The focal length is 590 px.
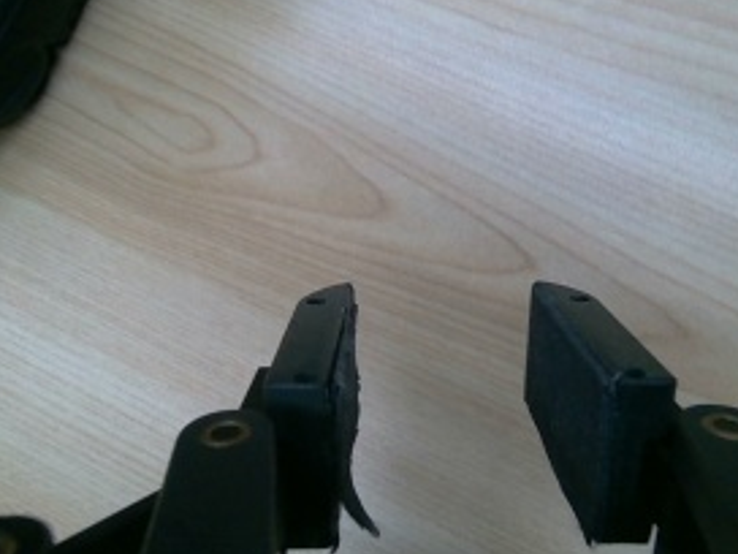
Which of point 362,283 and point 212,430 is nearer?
point 212,430

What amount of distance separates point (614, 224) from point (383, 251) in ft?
0.189

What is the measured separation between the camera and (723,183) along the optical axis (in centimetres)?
14.1

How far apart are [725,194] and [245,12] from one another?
0.134 metres

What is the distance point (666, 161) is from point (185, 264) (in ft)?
0.411

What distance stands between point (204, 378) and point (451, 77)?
0.331 feet

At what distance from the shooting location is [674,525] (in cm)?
6.6

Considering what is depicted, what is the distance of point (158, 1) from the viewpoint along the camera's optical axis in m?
0.168

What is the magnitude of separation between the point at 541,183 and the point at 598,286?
1.15 inches

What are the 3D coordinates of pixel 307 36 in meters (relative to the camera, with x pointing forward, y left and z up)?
(0.161, 0.016, 0.065)

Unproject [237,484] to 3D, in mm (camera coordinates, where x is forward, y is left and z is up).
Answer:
(61, 14, -21)

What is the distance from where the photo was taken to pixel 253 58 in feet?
0.532

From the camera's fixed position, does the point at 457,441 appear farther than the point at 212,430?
Yes

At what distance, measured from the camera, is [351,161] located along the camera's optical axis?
0.155 meters

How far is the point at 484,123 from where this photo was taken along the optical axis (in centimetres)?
15.1

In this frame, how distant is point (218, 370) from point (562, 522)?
0.093m

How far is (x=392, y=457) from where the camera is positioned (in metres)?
0.144

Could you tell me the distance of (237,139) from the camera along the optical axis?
6.30 inches

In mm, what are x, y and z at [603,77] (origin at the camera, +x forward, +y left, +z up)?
(148, -60, 51)

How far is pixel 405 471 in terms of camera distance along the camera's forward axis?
0.143 meters
